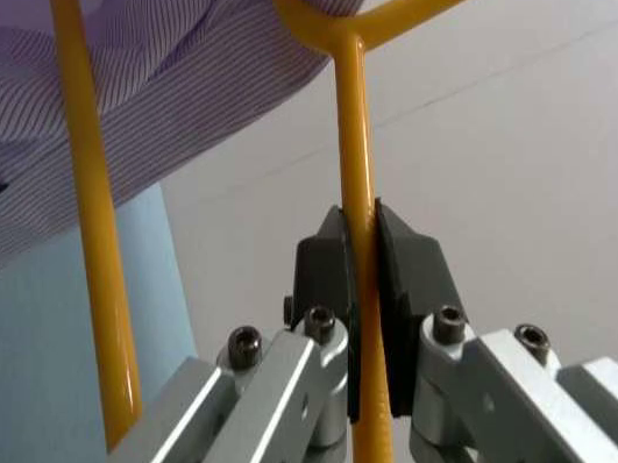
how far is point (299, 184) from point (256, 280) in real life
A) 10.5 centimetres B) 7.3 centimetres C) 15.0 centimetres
C
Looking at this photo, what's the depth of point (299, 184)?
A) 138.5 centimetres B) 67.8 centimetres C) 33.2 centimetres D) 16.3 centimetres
B
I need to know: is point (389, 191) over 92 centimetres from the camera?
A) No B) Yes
A
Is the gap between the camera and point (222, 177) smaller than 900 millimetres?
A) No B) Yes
B
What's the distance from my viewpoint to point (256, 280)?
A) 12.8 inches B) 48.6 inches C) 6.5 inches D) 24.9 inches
D
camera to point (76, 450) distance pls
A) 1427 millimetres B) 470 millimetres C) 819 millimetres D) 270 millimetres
B
